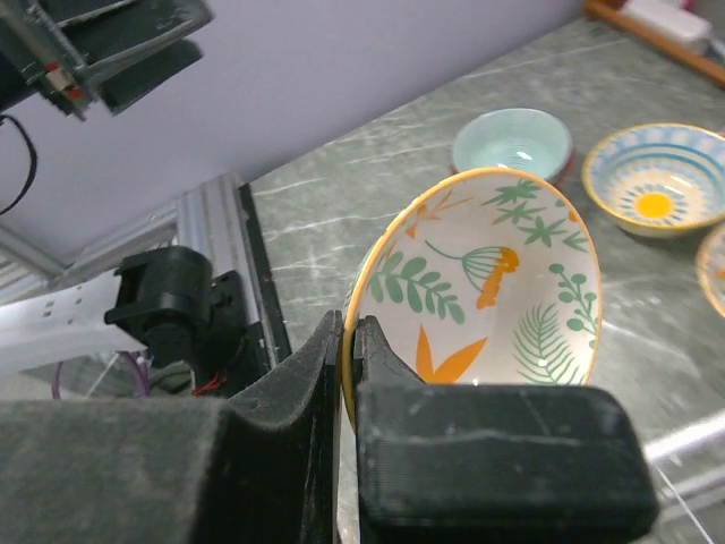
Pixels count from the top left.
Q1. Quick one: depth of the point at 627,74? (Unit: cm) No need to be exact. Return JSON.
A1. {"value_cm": 53}

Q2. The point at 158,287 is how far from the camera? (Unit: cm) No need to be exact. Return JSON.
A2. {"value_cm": 37}

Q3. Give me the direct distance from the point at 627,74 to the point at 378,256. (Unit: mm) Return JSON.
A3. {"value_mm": 542}

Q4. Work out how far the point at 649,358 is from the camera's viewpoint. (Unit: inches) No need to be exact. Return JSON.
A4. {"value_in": 14}

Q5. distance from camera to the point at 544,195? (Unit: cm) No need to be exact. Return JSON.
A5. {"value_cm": 17}

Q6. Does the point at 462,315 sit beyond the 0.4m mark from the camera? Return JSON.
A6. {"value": false}

